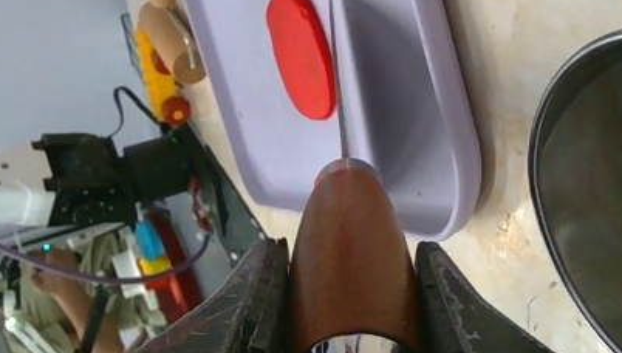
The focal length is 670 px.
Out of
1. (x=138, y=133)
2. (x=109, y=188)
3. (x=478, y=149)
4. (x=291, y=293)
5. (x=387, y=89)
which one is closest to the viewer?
(x=291, y=293)

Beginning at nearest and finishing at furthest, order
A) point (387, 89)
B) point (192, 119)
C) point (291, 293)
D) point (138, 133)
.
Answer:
point (291, 293) < point (387, 89) < point (192, 119) < point (138, 133)

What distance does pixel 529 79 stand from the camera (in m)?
0.18

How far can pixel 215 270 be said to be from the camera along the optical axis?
2.672 feet

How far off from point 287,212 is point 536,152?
1.106ft

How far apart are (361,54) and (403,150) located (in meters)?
0.04

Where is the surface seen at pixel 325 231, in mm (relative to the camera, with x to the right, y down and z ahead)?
(3, 11, 140)

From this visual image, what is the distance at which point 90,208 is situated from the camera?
0.65 metres

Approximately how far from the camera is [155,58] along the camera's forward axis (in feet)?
2.05

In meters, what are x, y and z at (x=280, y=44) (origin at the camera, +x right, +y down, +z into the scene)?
(-0.014, -0.066, 0.336)

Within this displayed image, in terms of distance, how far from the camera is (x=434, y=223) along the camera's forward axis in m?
0.24

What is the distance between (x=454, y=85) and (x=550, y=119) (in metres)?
0.08

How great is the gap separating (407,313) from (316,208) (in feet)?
0.14

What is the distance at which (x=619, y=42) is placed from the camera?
0.332 ft

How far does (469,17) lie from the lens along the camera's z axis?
19.7 centimetres

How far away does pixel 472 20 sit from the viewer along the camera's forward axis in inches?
7.71

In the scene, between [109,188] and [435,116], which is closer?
[435,116]

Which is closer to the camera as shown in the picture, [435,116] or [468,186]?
[468,186]

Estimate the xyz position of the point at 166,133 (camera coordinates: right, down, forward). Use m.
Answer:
(-0.159, -0.048, 0.762)

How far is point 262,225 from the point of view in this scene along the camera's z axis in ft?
1.77

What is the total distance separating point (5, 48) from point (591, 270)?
0.89 m

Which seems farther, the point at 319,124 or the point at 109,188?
the point at 109,188
